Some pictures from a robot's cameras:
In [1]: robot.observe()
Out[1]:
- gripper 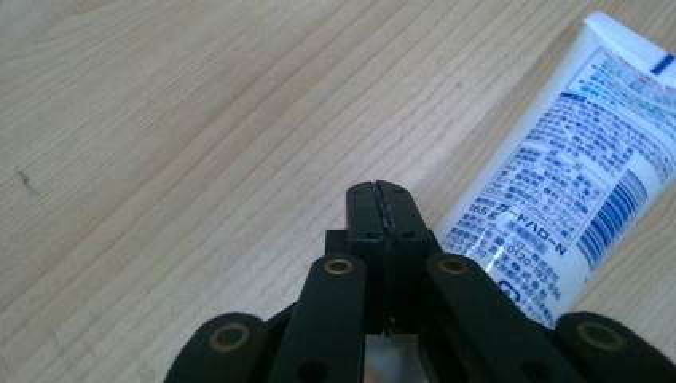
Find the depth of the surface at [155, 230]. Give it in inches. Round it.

Approx. 5 inches

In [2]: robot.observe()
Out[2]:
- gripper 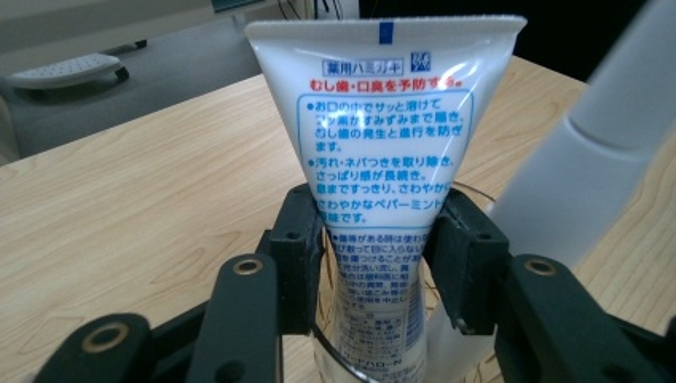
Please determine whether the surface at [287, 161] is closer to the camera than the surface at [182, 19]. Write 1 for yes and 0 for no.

1

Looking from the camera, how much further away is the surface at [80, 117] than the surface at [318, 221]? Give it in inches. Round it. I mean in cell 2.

Approx. 47 inches

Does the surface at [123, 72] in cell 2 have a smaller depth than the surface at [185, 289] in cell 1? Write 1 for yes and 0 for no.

0

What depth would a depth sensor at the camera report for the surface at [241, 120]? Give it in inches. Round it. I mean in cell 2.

Approx. 13 inches

